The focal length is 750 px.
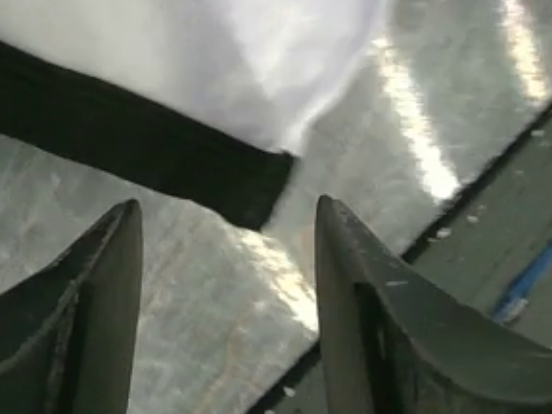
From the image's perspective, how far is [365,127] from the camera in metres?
0.225

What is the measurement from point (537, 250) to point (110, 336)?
9.46 inches

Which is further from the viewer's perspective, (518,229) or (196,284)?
(518,229)

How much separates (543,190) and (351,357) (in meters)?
0.222

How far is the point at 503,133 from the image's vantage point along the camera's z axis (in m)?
0.269

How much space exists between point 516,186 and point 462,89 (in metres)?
0.058

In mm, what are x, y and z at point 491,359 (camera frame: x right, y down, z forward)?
(21, 15, 77)

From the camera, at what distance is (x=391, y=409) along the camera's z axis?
75 millimetres

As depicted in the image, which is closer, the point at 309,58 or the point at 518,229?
the point at 309,58

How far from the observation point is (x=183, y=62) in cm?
17.7

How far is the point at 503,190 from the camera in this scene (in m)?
0.282

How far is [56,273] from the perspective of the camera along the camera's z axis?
0.345 ft

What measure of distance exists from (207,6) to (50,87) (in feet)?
0.144

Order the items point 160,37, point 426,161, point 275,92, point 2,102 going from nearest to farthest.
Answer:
point 2,102
point 160,37
point 275,92
point 426,161

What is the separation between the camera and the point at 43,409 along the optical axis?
7.3 cm

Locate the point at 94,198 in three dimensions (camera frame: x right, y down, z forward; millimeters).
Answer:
(-43, -2, 178)

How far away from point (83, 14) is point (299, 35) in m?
0.059

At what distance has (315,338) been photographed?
0.823 ft

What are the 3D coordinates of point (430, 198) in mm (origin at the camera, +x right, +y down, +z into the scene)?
(52, -3, 258)

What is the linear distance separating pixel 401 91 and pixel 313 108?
38 millimetres

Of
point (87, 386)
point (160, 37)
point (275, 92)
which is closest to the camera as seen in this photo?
point (87, 386)

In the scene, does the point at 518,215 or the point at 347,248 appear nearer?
the point at 347,248

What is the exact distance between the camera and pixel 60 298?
0.096 meters
